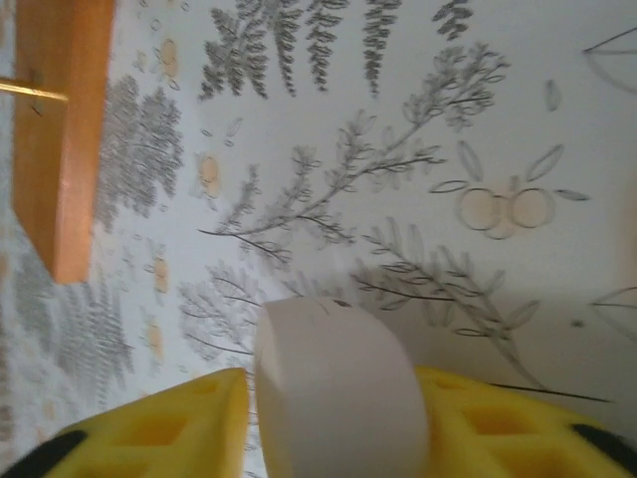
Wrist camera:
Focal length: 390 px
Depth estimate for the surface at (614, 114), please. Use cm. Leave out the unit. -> 6.8
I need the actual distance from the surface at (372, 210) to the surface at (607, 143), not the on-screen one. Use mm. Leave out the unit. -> 52
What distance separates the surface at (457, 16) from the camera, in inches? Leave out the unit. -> 3.3
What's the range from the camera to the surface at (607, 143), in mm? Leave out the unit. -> 69
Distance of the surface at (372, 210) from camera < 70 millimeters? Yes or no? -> No.
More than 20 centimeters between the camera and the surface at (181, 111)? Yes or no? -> No.
